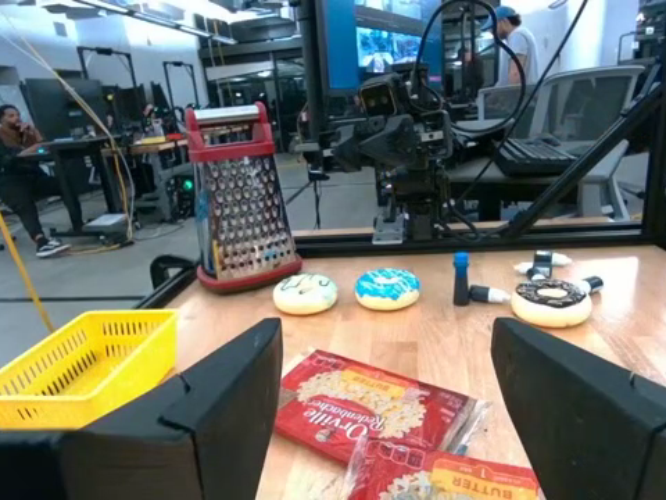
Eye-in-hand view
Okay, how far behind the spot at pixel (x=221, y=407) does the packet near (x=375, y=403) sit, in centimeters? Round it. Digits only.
29

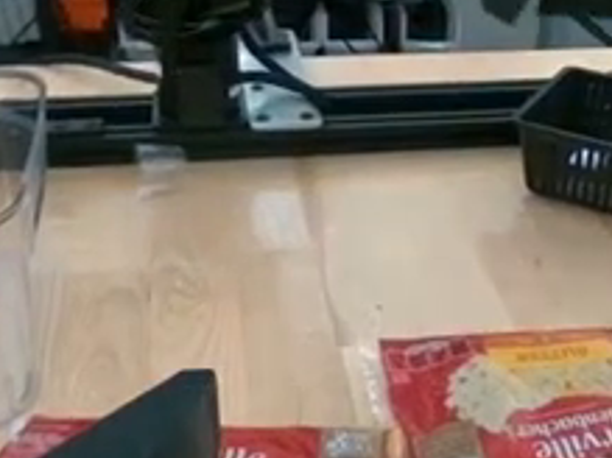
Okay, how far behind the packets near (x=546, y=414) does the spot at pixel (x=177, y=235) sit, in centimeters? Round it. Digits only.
15

